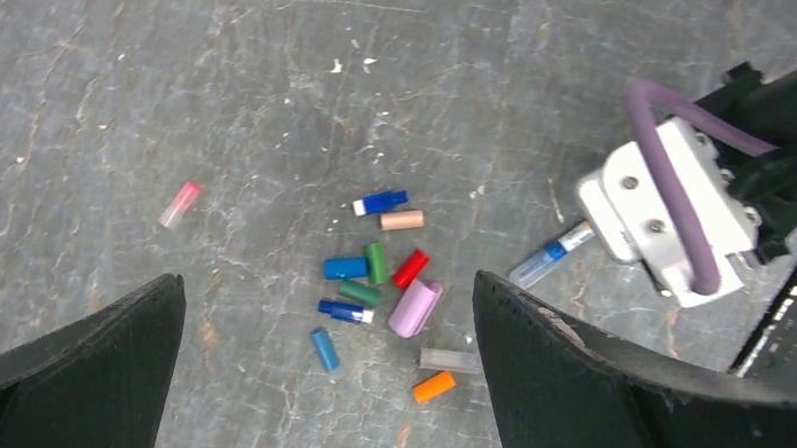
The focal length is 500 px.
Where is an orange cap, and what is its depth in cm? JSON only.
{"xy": [441, 380], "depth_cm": 36.0}
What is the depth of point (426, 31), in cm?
37.2
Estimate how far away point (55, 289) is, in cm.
40.7
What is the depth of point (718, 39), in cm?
34.5
